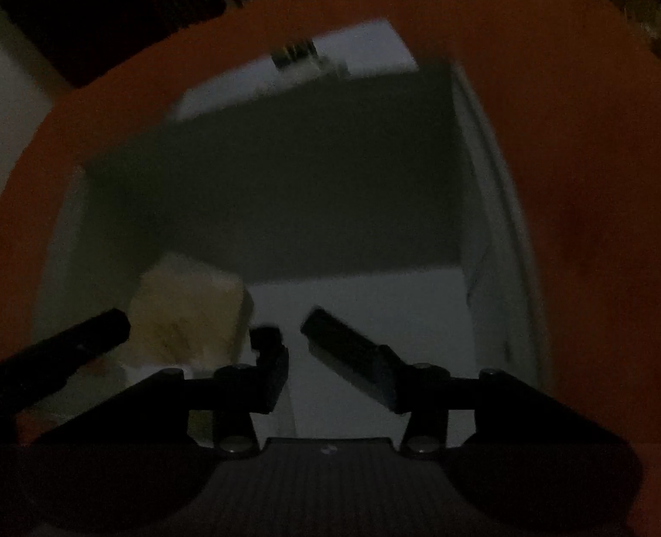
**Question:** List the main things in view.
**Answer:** Pale open box, orange surface, yellowish blocky item, black gripper

**Question:** Estimate depth: the spot at pixel [80, 143].
**Answer:** Around 0.625 m.

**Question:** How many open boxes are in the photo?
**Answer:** There is one open box.

**Question:** What's farther from the viewpoint: the orange cloth near [588, 159] or the white open box near [494, 181]?
**Answer:** The orange cloth.

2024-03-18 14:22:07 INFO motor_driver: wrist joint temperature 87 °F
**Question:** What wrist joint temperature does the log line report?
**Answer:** The log line reports a wrist joint temperature of 87 °F.

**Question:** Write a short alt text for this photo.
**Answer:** Dim view from a gripper over a nearly empty container

**Question:** Checking: how far is the white open box near [494, 181] from the orange cloth near [588, 159]?
**Answer:** Around 0.272 m.

